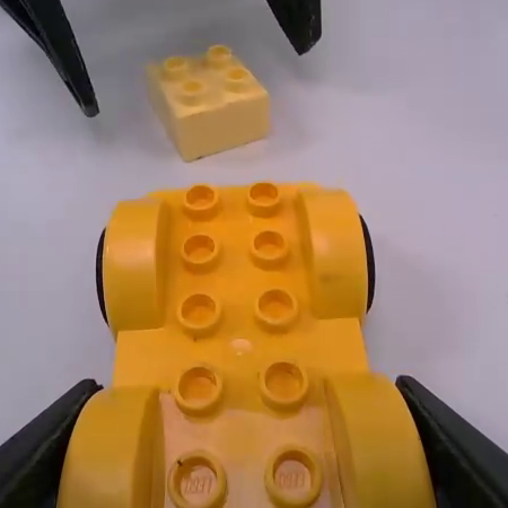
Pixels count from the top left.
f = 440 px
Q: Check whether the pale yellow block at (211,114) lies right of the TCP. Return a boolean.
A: False
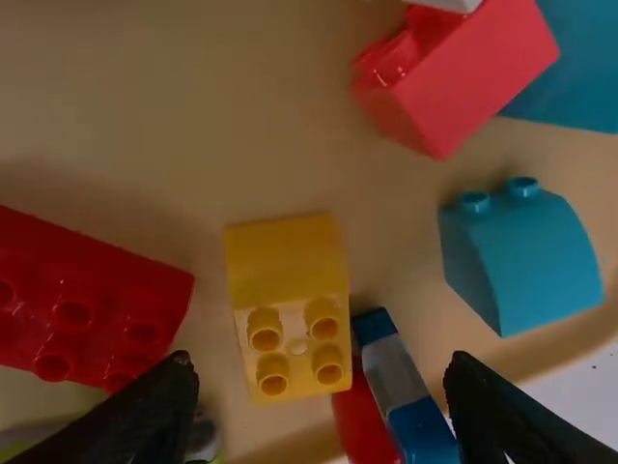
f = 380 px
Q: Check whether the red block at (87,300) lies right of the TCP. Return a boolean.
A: False
